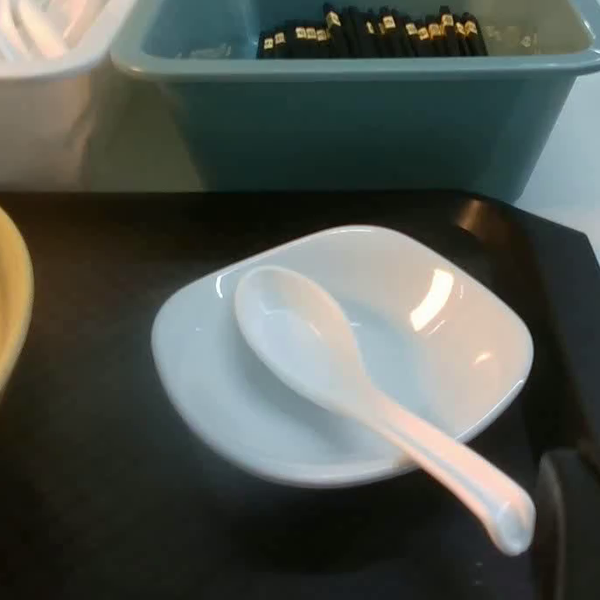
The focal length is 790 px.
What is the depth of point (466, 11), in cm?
58.8
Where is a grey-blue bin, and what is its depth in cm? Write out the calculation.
Pixel: (399, 122)
Endpoints: (158, 85), (571, 85)
Span in the image = 571 - 158 = 413 px
Actual span ≈ 18.1 cm
Depth = focal length × actual span / span in the image = 790 × 18.1 / 413 = 34.6 cm
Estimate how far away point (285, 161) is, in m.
0.385
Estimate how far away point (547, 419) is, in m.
0.279
